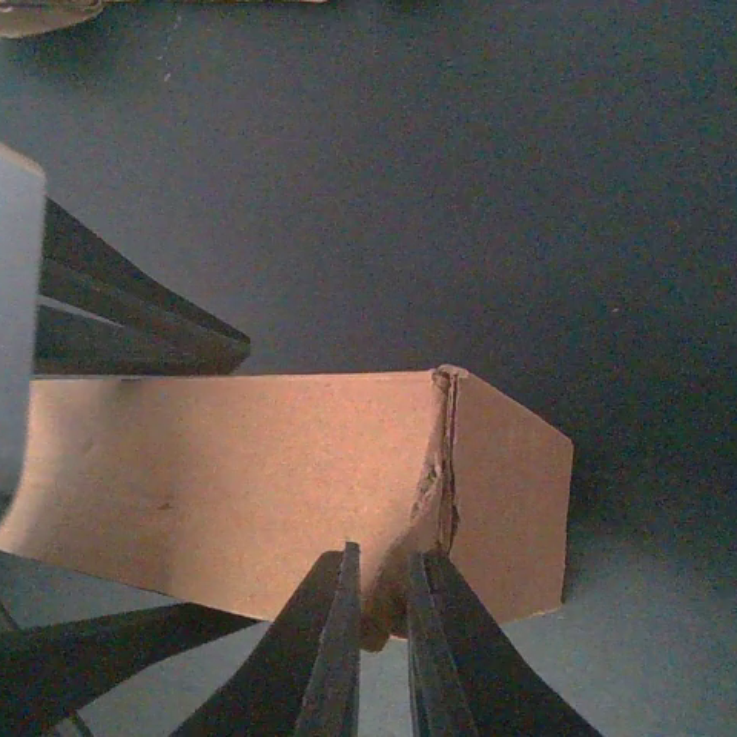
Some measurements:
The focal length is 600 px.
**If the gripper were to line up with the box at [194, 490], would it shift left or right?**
left

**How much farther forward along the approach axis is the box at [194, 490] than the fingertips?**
approx. 3.2 cm

